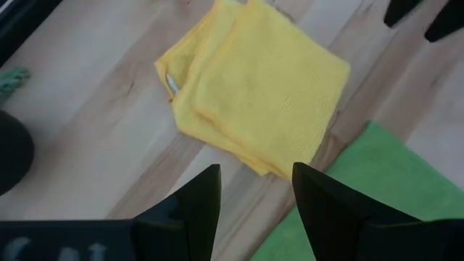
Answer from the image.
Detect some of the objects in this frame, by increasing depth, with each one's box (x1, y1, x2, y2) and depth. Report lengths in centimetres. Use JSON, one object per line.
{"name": "black round object", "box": [0, 110, 34, 195], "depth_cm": 21.1}
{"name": "teal rope", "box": [0, 67, 30, 103], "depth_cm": 24.2}
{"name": "green cloth", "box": [252, 122, 464, 261], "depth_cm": 25.0}
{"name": "yellow folded cloth", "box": [155, 0, 349, 179], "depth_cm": 25.8}

